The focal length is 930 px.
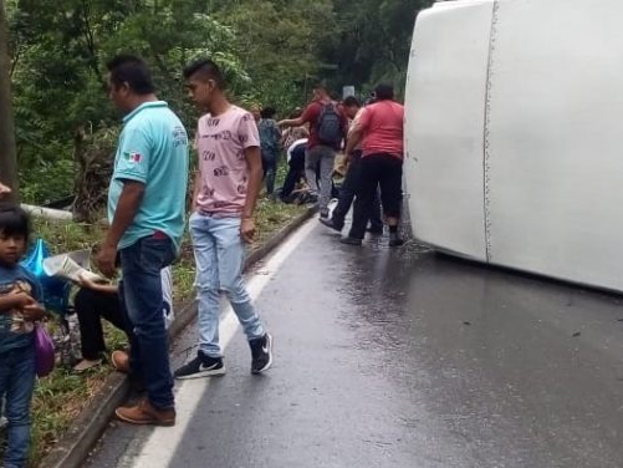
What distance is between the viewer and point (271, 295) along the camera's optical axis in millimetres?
8128

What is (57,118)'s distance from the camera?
15906 mm

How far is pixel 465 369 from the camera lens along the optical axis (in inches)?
230

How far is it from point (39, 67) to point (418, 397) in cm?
1229

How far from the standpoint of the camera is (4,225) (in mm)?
3905

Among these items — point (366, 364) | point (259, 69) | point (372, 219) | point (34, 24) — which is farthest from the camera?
point (259, 69)

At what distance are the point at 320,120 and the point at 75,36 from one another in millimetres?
5185

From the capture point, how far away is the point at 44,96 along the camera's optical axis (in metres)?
16.0

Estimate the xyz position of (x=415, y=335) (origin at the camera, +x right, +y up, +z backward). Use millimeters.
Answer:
(758, -735, -6706)

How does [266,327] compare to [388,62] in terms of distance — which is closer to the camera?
[266,327]

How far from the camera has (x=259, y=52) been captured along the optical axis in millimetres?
27749

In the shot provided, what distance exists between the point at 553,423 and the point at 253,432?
1570 mm

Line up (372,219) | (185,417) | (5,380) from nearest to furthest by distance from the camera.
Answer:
(5,380) → (185,417) → (372,219)

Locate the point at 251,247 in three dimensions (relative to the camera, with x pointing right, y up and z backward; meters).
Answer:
(-0.65, -0.14, -10.16)

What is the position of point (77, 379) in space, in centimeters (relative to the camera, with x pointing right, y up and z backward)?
(-135, -84, -539)

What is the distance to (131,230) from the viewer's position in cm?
463

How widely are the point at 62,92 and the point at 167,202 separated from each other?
11820 mm

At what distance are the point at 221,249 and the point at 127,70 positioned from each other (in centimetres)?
128

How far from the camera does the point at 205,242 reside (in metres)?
5.56

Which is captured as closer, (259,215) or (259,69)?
(259,215)

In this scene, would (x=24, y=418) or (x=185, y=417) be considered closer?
(x=24, y=418)

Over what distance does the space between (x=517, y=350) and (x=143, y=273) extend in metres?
2.81

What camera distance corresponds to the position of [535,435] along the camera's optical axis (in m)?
4.66
